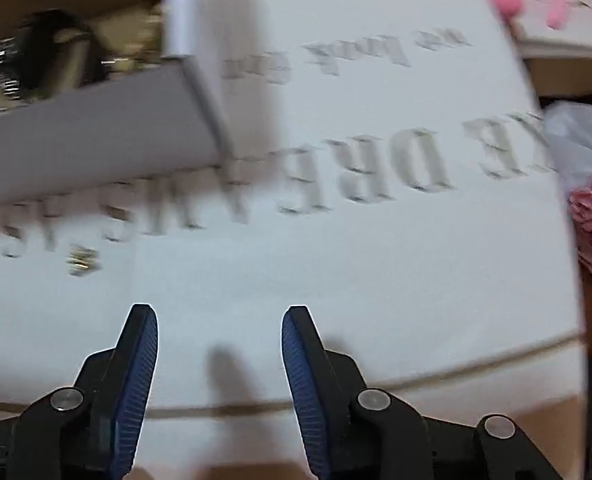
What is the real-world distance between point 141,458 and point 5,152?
0.447 feet

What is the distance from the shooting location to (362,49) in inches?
7.63

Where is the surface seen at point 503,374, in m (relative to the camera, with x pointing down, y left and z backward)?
(0.054, -0.085, -0.153)

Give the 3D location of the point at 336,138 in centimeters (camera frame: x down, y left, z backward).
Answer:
(-4.3, -1.8, -18.2)

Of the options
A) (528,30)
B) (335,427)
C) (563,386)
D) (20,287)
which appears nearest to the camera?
(335,427)

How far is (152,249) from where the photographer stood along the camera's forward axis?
17.3 centimetres

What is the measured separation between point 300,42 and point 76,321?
16.9 cm

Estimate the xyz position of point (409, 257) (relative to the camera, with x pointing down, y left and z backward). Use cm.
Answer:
(0.7, -4.5, -16.7)

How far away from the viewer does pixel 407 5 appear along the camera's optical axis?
200 millimetres

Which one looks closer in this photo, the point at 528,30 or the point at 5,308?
the point at 5,308

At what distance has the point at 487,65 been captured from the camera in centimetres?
18.8

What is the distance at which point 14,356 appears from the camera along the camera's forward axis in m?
0.163

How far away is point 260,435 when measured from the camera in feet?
0.499

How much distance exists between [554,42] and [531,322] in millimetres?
506

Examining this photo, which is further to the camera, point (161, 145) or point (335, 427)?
point (161, 145)

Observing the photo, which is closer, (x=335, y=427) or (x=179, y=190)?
(x=335, y=427)

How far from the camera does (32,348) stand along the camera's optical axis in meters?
0.164

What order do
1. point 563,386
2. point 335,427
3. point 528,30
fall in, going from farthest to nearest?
point 528,30, point 563,386, point 335,427

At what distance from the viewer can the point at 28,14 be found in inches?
7.54

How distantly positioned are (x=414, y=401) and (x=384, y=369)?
0.018m

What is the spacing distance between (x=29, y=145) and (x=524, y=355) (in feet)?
0.699

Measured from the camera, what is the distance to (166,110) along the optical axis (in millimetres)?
136

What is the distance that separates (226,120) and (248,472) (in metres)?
0.150
